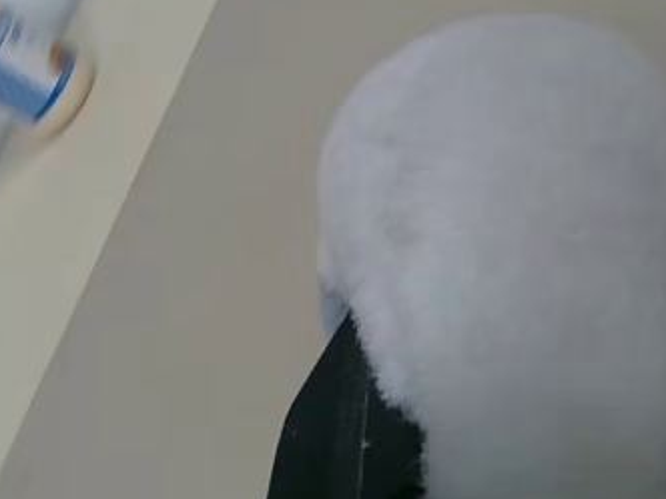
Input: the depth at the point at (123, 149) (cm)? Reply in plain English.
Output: The z-distance from the camera to the point at (123, 149) is 43.7 centimeters.
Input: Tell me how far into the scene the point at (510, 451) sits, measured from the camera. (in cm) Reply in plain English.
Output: The point at (510, 451) has a depth from the camera of 6.2 centimeters.
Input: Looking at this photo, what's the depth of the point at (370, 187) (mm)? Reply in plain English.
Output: The camera sees the point at (370, 187) at a depth of 75 millimeters.
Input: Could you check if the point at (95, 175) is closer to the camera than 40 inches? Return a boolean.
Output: True
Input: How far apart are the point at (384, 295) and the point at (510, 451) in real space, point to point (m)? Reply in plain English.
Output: The point at (384, 295) and the point at (510, 451) sit about 0.017 meters from each other.
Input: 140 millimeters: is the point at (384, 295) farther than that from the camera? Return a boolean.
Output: False
